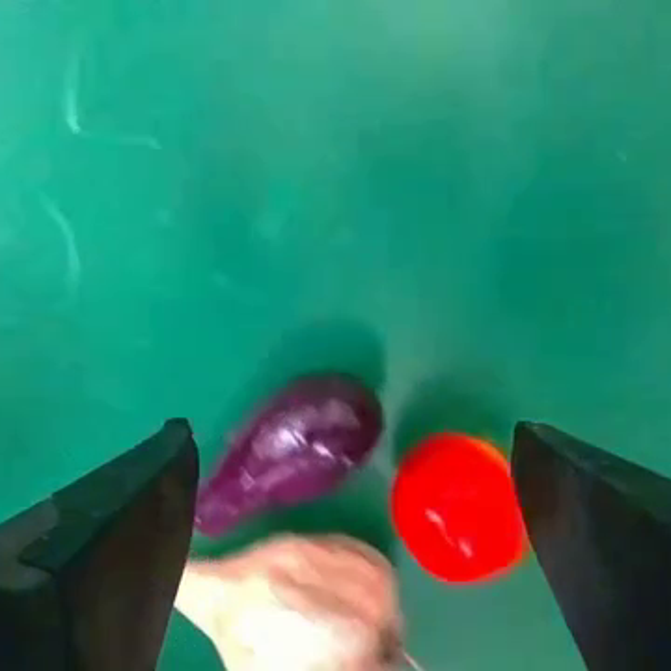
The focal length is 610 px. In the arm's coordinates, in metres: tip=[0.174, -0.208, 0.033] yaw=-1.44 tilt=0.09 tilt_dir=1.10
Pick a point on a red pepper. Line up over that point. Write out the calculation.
Red pepper: pixel (453, 500)
Spot straight below the gripper: (357, 391)
Error right in the picture: about 0.020 m
Error up in the picture: about -0.018 m
Picture right, in the arm's axes = (cos(yaw), sin(yaw)) = (cos(-1.44), sin(-1.44)) = (0.130, -0.991)
Picture up, in the arm's axes = (-sin(yaw), cos(yaw)) = (0.991, 0.130)
Move = error right * picture right + error up * picture up = 0.020 * (0.130, -0.991) + (-0.018) * (0.991, 0.130) = (-0.015, -0.022) m
New position = tip + move = (0.174, -0.208) + (-0.015, -0.022) = (0.159, -0.230) m
Length of the move = sqrt((-0.015)^2 + (-0.022)^2) = 0.027 m
Lined up already (within 0.02 m)? 0.027 >= 0.02, so no
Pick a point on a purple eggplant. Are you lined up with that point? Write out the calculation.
Purple eggplant: pixel (308, 437)
Spot straight below the gripper: (357, 391)
Error right in the picture: about -0.011 m
Error up in the picture: about -0.009 m
Picture right, in the arm's axes = (cos(yaw), sin(yaw)) = (cos(-1.44), sin(-1.44)) = (0.130, -0.991)
Picture up, in the arm's axes = (-sin(yaw), cos(yaw)) = (0.991, 0.130)
Move = error right * picture right + error up * picture up = -0.011 * (0.130, -0.991) + (-0.009) * (0.991, 0.130) = (-0.010, 0.010) m
New position = tip + move = (0.174, -0.208) + (-0.010, 0.010) = (0.164, -0.198) m
Length of the move = sqrt((-0.010)^2 + 0.010^2) = 0.014 m
Lined up (within 0.02 m)? 0.014 < 0.02, so yes
